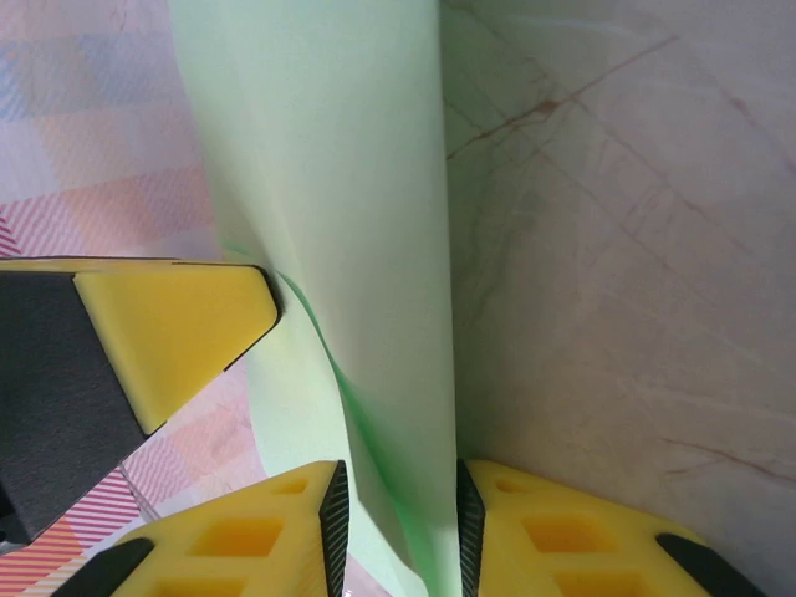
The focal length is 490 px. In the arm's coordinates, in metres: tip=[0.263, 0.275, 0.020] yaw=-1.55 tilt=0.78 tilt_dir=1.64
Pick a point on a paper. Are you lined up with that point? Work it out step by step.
Paper: at (316, 102)
Where the gripper would land, going straight down: (424, 464)
Gap right in the picture ≈ -0.029 m
Gap up in the picture ≈ 0.066 m
Picture right, in the arm's axes = (cos(yaw), sin(yaw)) = (cos(-1.55), sin(-1.55)) = (0.021, -1.000)
Picture up, in the arm's axes = (-sin(yaw), cos(yaw)) = (1.000, 0.021)
Move = gap right × picture right + gap up × picture up = -0.029 × (0.021, -1.000) + 0.066 × (1.000, 0.021) = (0.065, 0.030) m
Target = tip + move = (0.263, 0.275) + (0.065, 0.030) = (0.328, 0.305) m
Length of the move = √(0.065² + 0.030²) = 0.072 m
Lined up (within 0.02 m)? 0.072 ≥ 0.02, so no
